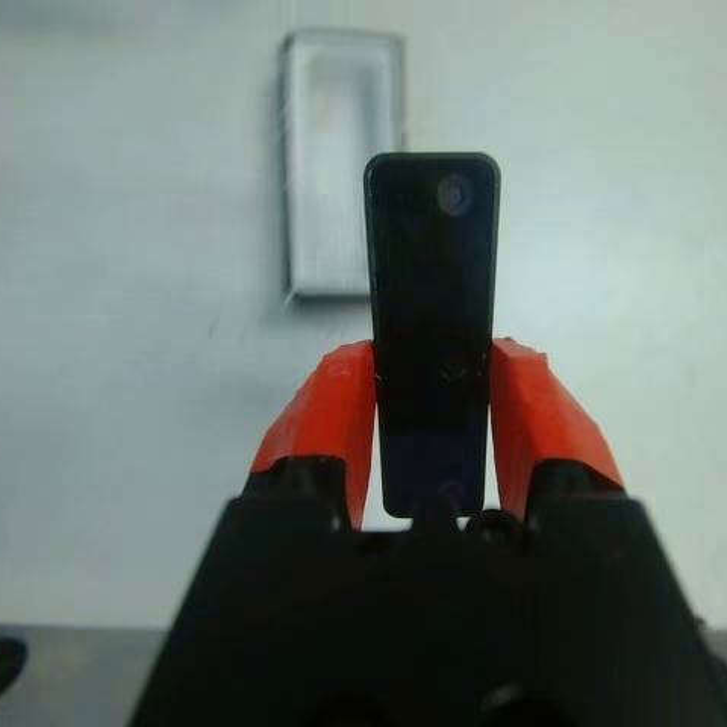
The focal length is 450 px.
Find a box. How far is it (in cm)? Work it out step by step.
Location: (340, 168)
Edges: (342, 29), (342, 297)
Span in pixels = 297 − 29 = 268 px
Real span ≈ 11.0 cm
Depth = focal length × real span / span in pixels = 450 × 11.0 / 268 = 18.5 cm
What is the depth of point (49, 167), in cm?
18.0
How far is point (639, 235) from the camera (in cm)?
21.9
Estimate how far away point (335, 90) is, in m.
0.180
